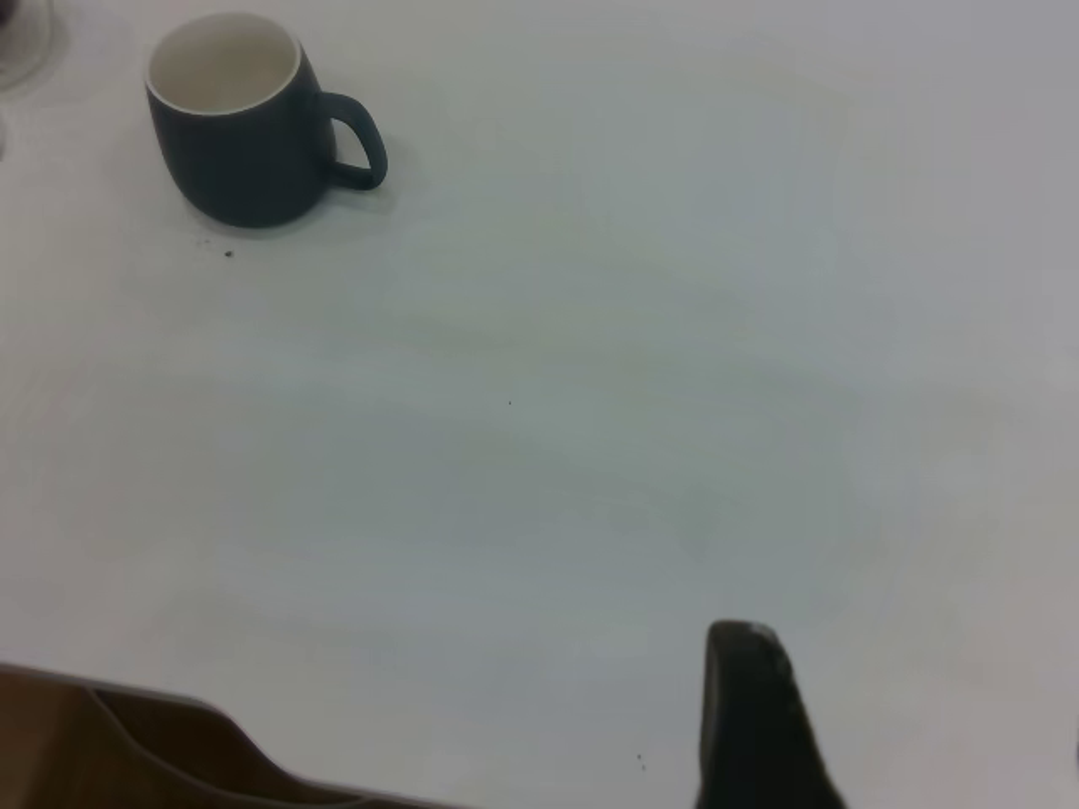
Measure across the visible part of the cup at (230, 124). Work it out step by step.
True size ≈ 9.0 cm
Edge pixels: (163, 150), (319, 90)
Apparent size = sqrt((319 - 163)^2 + (150 - 90)^2) = 167 px
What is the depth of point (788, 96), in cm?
63.1
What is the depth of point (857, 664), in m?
0.46
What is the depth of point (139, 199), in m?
0.60
